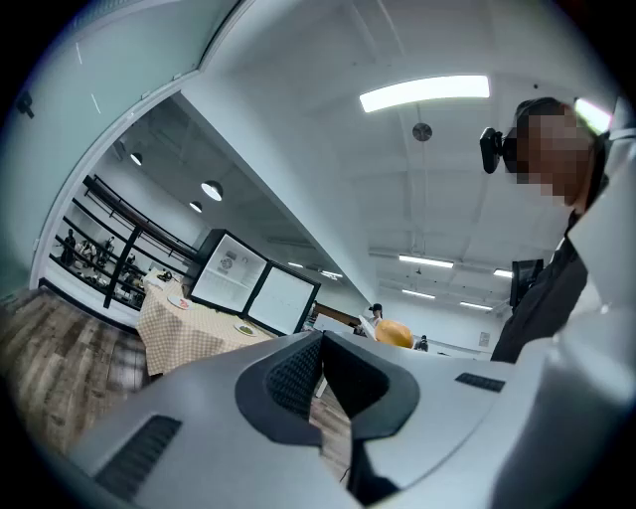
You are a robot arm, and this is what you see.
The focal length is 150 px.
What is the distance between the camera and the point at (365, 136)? About 2.10 meters
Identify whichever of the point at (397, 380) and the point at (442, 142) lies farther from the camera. The point at (442, 142)
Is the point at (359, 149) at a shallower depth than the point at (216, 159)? Yes
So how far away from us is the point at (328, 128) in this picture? About 2.19 meters
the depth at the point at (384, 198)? About 3.08 meters
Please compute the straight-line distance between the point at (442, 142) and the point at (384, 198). About 1.63 meters
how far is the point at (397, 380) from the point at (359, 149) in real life About 3.12 meters
